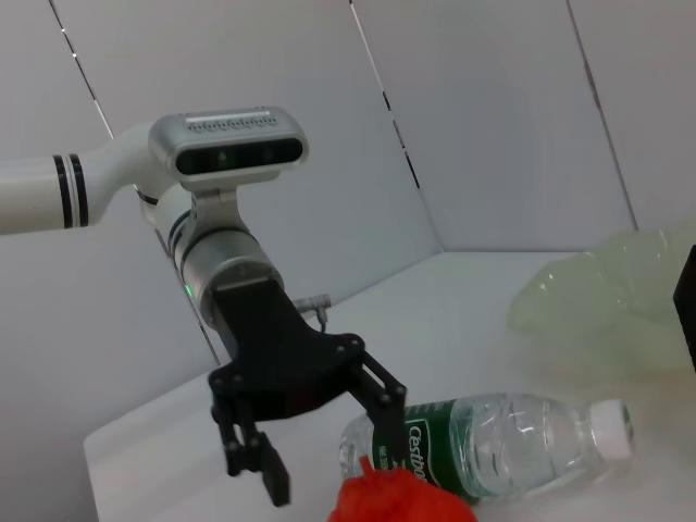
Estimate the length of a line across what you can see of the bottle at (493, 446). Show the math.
Physical size ~ 18.4 cm
Endpoints: (340, 471), (631, 424)
Size in the image = sqrt((631 - 340)**2 + (471 - 424)**2) = 295 px
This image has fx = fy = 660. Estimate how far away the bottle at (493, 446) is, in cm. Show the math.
Depth = focal length * physical size / size in the image = 660 * 18.4 / 295 = 41.2 cm
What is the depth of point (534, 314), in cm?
56.7
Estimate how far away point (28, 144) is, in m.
0.84
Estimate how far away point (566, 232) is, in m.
0.81
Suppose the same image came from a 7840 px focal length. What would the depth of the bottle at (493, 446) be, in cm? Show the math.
Depth = focal length * physical size / size in the image = 7840 * 18.4 / 295 = 489.0 cm
